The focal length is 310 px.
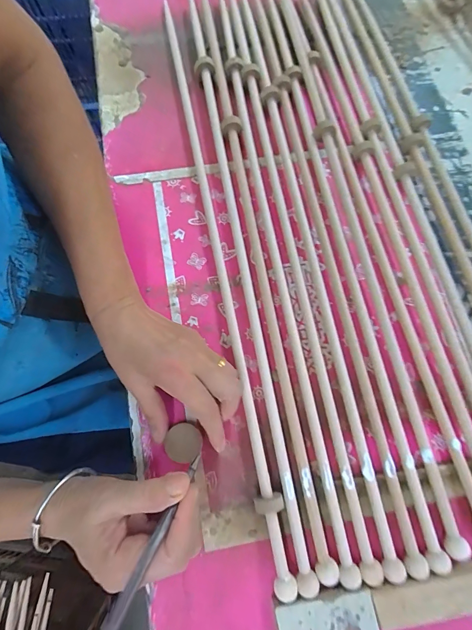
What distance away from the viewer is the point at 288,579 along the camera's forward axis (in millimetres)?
252

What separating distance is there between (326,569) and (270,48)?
589mm

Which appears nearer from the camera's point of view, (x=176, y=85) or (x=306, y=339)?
(x=306, y=339)

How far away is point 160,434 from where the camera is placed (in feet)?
0.91

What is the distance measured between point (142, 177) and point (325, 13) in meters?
0.35

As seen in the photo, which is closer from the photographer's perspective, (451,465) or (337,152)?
(451,465)

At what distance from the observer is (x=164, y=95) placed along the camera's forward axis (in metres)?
0.40

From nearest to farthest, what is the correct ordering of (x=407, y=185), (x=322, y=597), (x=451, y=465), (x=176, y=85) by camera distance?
(x=322, y=597), (x=451, y=465), (x=407, y=185), (x=176, y=85)

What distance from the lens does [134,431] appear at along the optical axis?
295 mm

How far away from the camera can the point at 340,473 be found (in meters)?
0.28

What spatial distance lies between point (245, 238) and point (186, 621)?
1.197 ft

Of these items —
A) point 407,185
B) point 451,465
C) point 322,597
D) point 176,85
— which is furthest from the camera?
point 176,85

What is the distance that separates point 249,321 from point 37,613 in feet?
1.73

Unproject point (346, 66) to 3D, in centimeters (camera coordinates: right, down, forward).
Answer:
(14.5, -32.7, 41.7)

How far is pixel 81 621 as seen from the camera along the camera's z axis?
1.880 ft

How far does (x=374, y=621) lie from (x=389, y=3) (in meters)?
0.73

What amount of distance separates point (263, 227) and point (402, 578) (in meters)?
0.36

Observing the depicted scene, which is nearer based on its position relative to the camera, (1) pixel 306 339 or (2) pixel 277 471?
(2) pixel 277 471

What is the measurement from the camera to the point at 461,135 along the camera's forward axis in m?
0.40

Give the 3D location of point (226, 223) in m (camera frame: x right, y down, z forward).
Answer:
(-0.012, -0.105, 0.357)

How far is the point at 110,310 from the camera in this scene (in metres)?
0.26

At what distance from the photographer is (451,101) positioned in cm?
41.2

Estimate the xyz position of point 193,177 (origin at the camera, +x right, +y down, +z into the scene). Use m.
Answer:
(-0.052, -0.164, 0.370)
